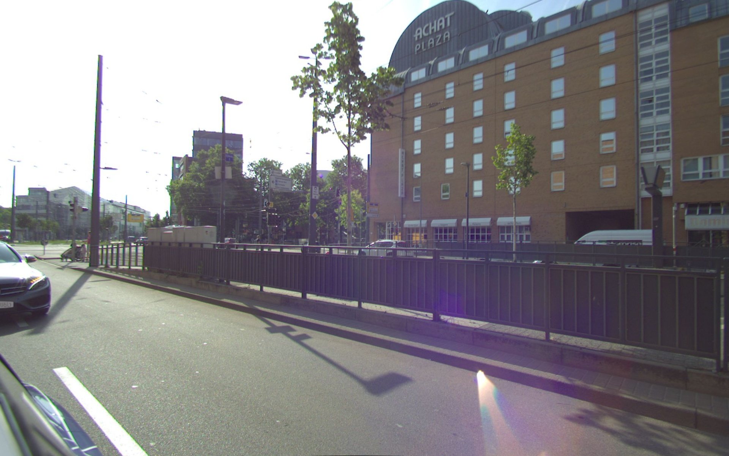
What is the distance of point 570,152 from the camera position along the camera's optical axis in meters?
33.4

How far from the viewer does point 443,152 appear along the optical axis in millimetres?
42532

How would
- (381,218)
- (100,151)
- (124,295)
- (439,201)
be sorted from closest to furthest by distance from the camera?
(124,295), (100,151), (439,201), (381,218)

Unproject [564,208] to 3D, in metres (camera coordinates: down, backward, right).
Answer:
(-1.58, -33.57, 18.22)

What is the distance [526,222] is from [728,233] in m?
15.2

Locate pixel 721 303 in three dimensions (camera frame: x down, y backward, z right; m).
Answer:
(0.63, -3.23, 3.10)

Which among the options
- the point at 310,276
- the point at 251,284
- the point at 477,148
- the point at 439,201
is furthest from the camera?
the point at 439,201

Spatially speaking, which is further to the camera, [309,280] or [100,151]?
[100,151]

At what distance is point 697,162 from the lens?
2782cm

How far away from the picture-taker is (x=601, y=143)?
31.9m

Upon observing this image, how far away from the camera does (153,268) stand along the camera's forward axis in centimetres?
1207

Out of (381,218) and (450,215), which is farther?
(381,218)

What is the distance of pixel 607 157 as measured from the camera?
103ft

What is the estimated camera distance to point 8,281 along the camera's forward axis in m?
7.12

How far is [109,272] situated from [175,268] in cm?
590

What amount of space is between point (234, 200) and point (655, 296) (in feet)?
258

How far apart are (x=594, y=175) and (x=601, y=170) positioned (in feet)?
2.00

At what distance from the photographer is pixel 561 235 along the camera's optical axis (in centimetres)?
3367

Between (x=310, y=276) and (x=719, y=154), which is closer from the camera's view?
(x=310, y=276)

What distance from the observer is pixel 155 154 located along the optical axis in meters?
19.8

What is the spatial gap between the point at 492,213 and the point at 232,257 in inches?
1325

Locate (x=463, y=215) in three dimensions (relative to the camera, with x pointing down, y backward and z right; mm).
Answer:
(-1162, -40475, 11131)

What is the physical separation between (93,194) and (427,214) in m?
33.0
